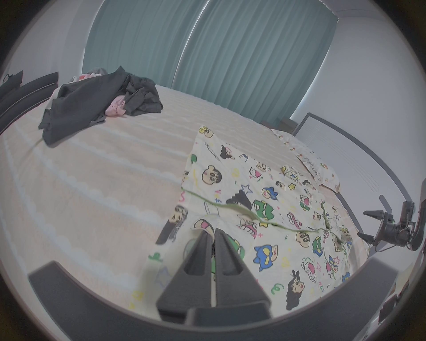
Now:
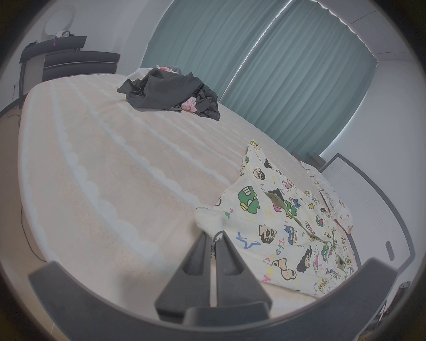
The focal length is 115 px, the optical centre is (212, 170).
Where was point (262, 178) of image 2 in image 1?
[218, 179]
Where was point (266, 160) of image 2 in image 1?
[223, 149]
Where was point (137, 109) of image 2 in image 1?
[51, 146]
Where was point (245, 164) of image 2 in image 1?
[190, 169]
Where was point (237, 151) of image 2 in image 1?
[181, 149]
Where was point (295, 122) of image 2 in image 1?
[258, 89]
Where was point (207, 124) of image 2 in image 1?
[140, 125]
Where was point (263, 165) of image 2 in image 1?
[219, 158]
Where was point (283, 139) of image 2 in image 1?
[249, 110]
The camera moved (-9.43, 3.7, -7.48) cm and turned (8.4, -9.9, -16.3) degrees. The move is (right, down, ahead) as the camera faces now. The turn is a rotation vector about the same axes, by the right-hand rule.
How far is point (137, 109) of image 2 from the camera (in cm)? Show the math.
Same point in image 1: (51, 146)
Lens distortion: too large to triangulate
Estimated depth ≈ 24.1 cm
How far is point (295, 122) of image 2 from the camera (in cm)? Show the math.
Same point in image 1: (258, 89)
Lens distortion: too large to triangulate
Estimated depth ≈ 126.6 cm
